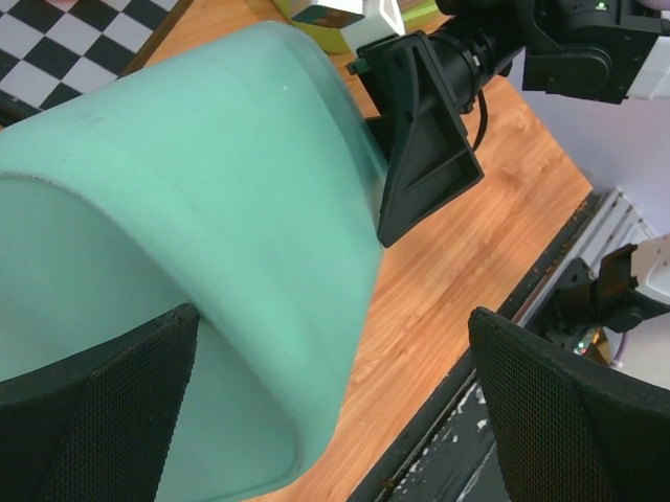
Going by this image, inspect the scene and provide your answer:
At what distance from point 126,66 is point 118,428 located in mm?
447

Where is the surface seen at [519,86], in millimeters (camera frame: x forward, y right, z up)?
(793, 325, 290)

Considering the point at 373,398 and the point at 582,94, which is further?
the point at 373,398

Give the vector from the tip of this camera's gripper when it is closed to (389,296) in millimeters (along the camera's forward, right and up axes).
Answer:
(386, 66, -34)

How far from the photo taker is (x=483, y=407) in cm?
53.9

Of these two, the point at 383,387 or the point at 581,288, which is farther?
the point at 581,288

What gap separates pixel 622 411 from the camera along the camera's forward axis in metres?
0.069

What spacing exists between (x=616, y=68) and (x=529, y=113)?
0.505 meters

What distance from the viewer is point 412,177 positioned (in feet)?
0.959

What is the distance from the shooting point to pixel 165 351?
0.118 m

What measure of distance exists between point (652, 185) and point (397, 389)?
61.1 centimetres

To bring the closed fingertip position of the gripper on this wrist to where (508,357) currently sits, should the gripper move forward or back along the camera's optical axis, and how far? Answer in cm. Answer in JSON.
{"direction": "back", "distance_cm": 3.5}

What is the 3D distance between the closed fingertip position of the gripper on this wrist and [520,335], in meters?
0.060

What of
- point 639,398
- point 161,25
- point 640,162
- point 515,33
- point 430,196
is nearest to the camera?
point 639,398

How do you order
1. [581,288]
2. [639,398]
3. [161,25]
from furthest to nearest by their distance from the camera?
[581,288] → [161,25] → [639,398]

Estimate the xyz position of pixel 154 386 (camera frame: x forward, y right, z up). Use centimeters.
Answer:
(11.1, -4.5, -3.4)

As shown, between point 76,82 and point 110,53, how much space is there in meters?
0.047

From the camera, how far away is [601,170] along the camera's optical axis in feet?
2.676

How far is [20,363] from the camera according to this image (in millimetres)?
157

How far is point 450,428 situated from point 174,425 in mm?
453

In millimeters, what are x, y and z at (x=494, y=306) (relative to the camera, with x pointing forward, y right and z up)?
(598, 212, -74)

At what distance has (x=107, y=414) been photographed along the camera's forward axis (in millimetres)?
89

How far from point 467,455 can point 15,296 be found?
1.615 feet

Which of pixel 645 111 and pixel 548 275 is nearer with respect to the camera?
pixel 548 275

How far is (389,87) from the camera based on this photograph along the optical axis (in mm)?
316

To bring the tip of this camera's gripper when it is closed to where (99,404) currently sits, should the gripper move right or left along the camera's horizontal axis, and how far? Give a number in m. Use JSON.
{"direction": "left", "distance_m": 0.044}

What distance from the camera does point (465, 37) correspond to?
1.044 ft
